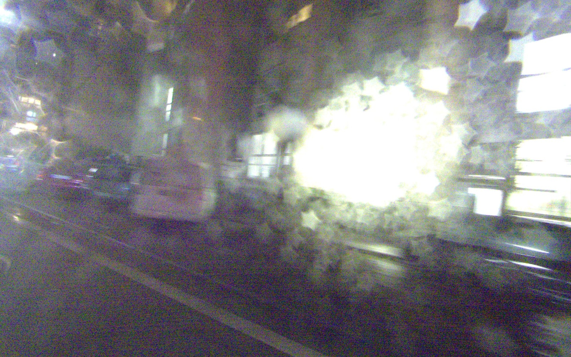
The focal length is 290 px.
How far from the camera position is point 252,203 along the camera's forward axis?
531 inches

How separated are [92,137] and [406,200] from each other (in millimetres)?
32838

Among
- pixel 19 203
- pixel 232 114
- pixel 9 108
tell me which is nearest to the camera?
pixel 19 203

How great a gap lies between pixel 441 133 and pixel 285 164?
764 centimetres

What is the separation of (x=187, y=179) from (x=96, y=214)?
3.53m

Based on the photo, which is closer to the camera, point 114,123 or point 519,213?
point 519,213

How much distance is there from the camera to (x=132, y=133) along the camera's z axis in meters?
33.4

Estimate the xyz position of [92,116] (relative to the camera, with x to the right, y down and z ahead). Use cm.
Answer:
(-2065, -719, 3120)

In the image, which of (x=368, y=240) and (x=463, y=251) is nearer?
(x=463, y=251)

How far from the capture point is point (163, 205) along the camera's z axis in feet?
22.7

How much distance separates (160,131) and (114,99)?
9950mm

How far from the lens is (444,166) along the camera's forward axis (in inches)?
477

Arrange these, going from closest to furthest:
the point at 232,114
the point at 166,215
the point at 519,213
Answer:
the point at 166,215 < the point at 519,213 < the point at 232,114

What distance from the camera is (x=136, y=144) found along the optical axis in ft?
89.4

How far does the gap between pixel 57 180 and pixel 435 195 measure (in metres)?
14.0

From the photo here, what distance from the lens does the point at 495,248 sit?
3836 mm

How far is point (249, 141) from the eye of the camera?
1941cm

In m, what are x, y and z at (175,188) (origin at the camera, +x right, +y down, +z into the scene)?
(-2.66, 0.04, 7.03)

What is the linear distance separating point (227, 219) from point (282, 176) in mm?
3334

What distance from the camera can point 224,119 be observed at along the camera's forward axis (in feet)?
66.3

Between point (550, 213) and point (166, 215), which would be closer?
point (166, 215)

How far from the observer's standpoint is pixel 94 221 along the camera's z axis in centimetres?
732

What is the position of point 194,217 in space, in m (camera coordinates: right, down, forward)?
(-2.21, 0.70, 7.01)
